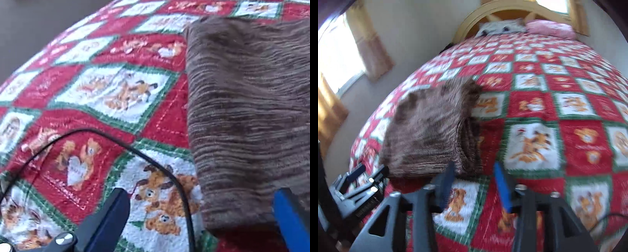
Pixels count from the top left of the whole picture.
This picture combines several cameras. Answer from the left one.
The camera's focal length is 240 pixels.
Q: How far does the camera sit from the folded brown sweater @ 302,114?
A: Roughly 139 mm from the viewpoint.
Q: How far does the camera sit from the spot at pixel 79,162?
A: Roughly 207 mm from the viewpoint.
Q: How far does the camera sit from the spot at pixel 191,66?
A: Roughly 193 mm from the viewpoint.
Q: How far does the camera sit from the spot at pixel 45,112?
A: Roughly 277 mm from the viewpoint.
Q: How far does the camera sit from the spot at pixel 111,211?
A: Roughly 91 mm from the viewpoint.
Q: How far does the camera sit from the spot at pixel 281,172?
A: Roughly 120 mm from the viewpoint.
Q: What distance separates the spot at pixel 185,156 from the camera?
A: I'd estimate 174 mm.
